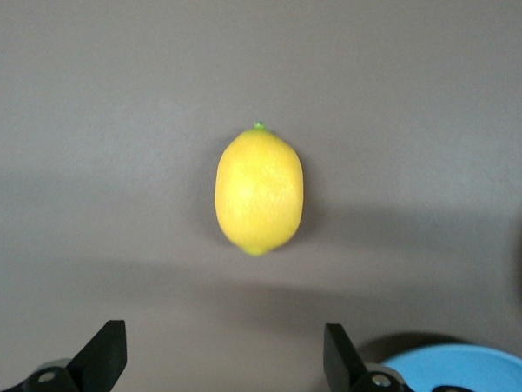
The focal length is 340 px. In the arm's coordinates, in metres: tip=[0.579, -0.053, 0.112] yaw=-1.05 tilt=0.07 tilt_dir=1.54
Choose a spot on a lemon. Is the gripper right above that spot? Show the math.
Lemon: at (260, 182)
Spot straight below the gripper: (242, 280)
Offset right in the picture ≈ 0.017 m
Offset up in the picture ≈ 0.079 m
Picture right, in the arm's axes = (cos(yaw), sin(yaw)) = (cos(-1.05), sin(-1.05)) = (0.498, -0.867)
Picture up, in the arm's axes = (-sin(yaw), cos(yaw)) = (0.867, 0.498)
Move = offset right * picture right + offset up * picture up = 0.017 * (0.498, -0.867) + 0.079 * (0.867, 0.498) = (0.077, 0.025) m
Goal = tip + move = (0.579, -0.053) + (0.077, 0.025) = (0.656, -0.028) m
Distance to move = sqrt(0.077^2 + 0.025^2) = 0.081 m
Lined up (within 0.02 m)? 0.081 >= 0.02, so no
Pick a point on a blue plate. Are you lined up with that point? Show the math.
Blue plate: at (488, 371)
Spot straight below the gripper: (242, 280)
Offset right in the picture ≈ 0.192 m
Offset up in the picture ≈ -0.070 m
Picture right, in the arm's axes = (cos(yaw), sin(yaw)) = (cos(-1.05), sin(-1.05)) = (0.498, -0.867)
Picture up, in the arm's axes = (-sin(yaw), cos(yaw)) = (0.867, 0.498)
Move = offset right * picture right + offset up * picture up = 0.192 * (0.498, -0.867) + (-0.070) * (0.867, 0.498) = (0.035, -0.201) m
Goal = tip + move = (0.579, -0.053) + (0.035, -0.201) = (0.614, -0.254) m
Distance to move = sqrt(0.035^2 + (-0.201)^2) = 0.204 m
Lined up (within 0.02 m)? 0.204 >= 0.02, so no
